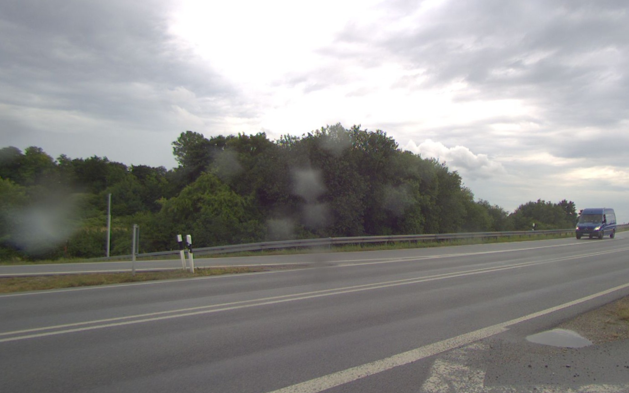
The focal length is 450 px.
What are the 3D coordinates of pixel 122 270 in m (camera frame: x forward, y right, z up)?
(12.04, -5.10, -1.89)

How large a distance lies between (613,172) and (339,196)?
2585 centimetres

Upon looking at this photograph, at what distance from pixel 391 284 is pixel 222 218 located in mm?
22895

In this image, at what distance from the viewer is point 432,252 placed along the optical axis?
19.1 m

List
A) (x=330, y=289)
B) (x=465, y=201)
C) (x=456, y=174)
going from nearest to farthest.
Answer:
(x=330, y=289) → (x=456, y=174) → (x=465, y=201)

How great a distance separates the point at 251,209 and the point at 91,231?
470 inches

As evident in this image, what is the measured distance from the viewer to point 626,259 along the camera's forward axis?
8876mm

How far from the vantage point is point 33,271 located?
1204 cm

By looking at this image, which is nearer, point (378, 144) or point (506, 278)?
point (506, 278)

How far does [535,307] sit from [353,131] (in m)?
34.7

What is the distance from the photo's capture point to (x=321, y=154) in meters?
36.4

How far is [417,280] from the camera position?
1026 centimetres

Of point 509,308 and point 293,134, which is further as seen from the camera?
point 293,134

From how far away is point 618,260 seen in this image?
896 cm

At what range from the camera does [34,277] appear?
36.6 ft

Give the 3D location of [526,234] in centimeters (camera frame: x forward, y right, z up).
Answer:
(3516, 1690, -292)

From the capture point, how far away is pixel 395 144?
42.0 m

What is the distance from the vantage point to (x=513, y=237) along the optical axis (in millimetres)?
33626

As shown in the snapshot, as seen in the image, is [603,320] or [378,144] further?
[378,144]

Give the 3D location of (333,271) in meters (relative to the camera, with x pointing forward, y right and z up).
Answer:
(12.15, 0.51, -1.96)

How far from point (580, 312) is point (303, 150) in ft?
99.2

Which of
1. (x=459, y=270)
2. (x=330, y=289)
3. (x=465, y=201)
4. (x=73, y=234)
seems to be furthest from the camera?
(x=465, y=201)

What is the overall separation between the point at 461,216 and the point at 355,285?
5115 centimetres
